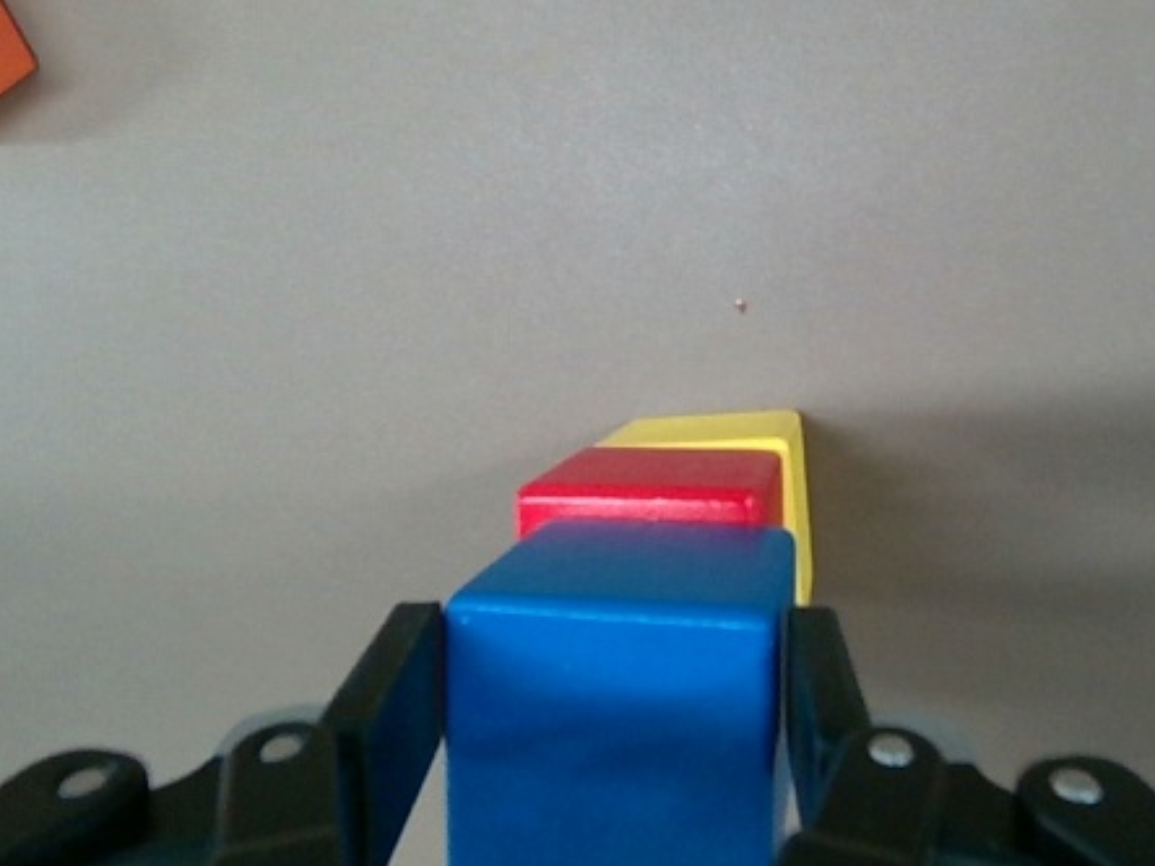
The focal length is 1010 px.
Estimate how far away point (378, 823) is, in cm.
12.5
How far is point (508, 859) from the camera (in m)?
0.146
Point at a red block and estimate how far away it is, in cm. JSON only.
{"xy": [604, 485], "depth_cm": 19.9}
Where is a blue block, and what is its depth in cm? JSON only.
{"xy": [615, 648], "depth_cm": 14.5}
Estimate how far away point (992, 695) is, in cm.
28.0
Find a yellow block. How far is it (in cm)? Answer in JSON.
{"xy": [766, 433], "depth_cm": 25.8}
